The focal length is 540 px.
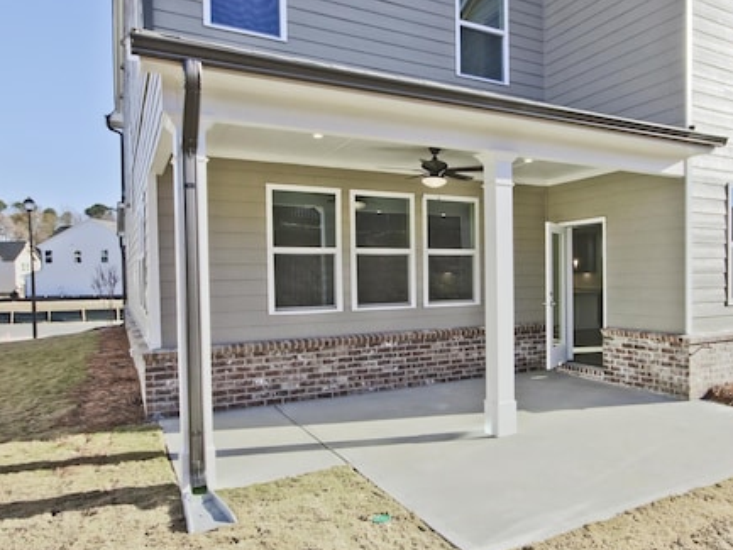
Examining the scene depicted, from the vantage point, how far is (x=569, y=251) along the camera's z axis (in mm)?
8343

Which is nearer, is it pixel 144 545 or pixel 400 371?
pixel 144 545

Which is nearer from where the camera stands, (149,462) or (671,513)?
(671,513)

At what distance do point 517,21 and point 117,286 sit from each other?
46.5m

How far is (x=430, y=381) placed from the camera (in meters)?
7.67

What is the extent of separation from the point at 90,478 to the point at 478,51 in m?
7.33

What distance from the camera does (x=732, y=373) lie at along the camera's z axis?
21.8ft

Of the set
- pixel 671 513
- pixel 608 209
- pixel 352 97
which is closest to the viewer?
pixel 671 513

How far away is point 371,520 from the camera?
3.55 meters

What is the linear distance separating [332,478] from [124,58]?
426 inches

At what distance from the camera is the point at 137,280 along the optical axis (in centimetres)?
1135

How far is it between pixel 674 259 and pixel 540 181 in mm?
2390

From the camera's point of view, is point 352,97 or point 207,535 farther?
point 352,97

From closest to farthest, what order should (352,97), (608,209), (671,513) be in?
(671,513), (352,97), (608,209)

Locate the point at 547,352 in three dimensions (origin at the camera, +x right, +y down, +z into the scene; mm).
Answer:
(2904, 1245, 8303)

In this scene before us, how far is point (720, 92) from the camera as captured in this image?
6658 millimetres

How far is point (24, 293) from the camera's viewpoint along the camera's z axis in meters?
53.7

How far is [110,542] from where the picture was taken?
3.45 metres

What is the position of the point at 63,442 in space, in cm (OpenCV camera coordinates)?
(-290, 163, 560)

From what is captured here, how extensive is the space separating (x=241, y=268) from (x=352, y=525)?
3894 millimetres

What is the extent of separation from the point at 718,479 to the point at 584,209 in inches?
182

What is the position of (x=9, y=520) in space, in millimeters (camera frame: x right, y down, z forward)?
(-2319, 1614, 3834)

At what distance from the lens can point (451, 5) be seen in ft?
25.8
